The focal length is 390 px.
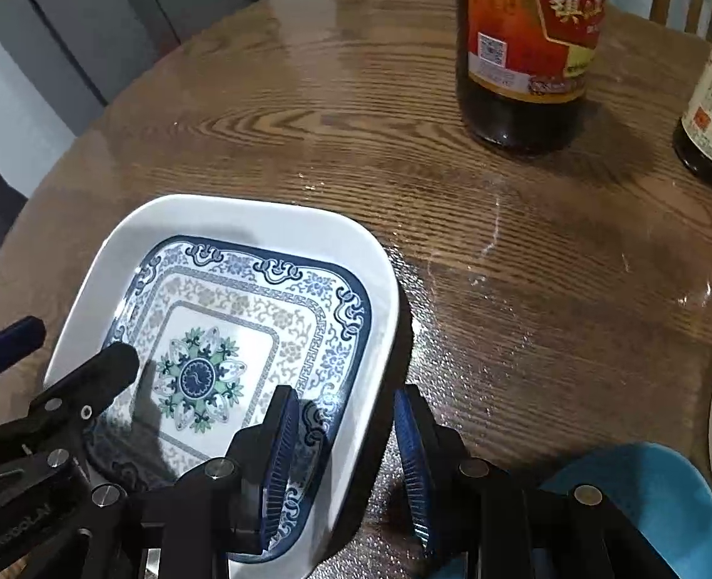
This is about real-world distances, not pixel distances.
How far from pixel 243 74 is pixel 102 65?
1036 mm

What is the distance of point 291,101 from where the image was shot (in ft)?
0.697

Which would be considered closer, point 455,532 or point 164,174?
point 455,532

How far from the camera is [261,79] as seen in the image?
232 millimetres

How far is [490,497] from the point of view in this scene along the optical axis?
69mm

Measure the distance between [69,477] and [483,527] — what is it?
0.334 ft

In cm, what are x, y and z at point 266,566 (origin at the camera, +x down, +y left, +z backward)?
(9.5, 3.0, -10.5)

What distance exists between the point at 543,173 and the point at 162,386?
19.5 centimetres

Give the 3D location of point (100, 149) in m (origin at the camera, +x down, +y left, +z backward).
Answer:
(-0.112, 0.201, -0.242)

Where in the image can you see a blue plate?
(658, 532)

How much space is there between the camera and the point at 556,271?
0.141 m

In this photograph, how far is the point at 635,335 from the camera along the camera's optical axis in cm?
12.3

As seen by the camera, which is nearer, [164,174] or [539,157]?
[539,157]

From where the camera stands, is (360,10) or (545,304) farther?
(360,10)

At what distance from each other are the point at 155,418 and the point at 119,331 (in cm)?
5.0

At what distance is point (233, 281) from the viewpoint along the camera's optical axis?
0.158 m

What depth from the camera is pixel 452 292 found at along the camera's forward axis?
0.475ft

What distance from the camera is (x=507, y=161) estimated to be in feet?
0.548

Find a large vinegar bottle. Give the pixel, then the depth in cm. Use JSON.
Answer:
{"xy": [533, 6], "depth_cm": 9.4}
